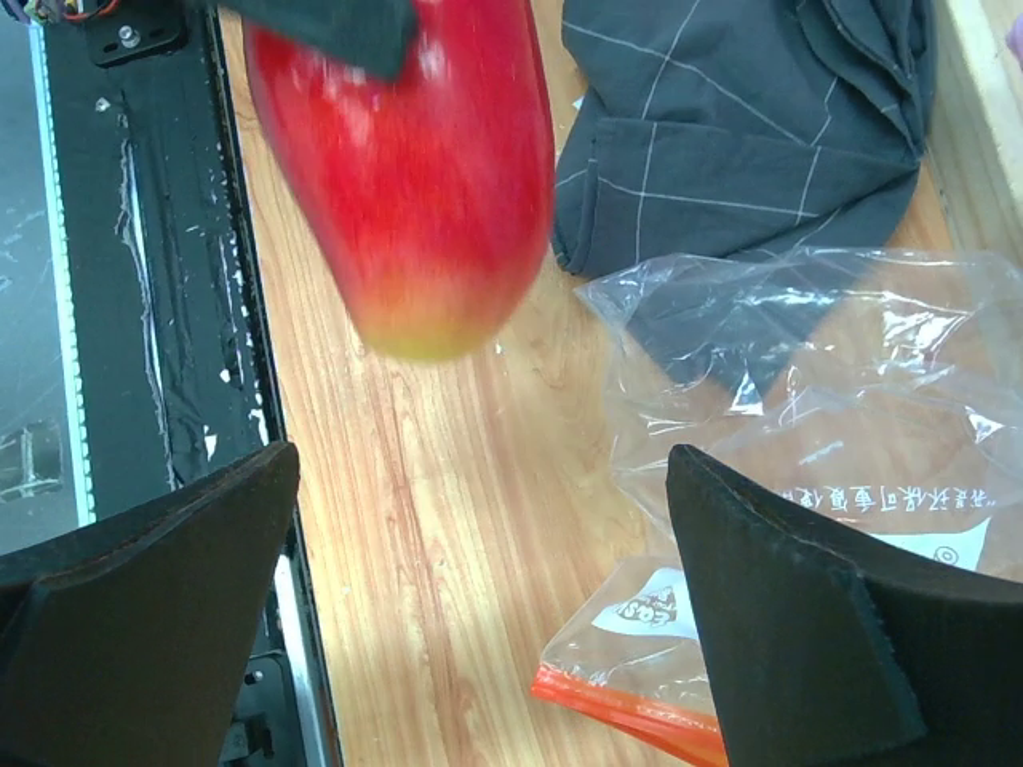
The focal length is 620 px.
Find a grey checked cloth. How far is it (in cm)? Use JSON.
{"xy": [747, 128], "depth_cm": 34.1}
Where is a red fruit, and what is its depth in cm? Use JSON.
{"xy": [421, 176], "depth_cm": 12.1}
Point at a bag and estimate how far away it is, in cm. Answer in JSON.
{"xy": [851, 379], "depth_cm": 26.9}
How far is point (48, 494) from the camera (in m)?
0.385
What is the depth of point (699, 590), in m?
0.126
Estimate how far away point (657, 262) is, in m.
0.290
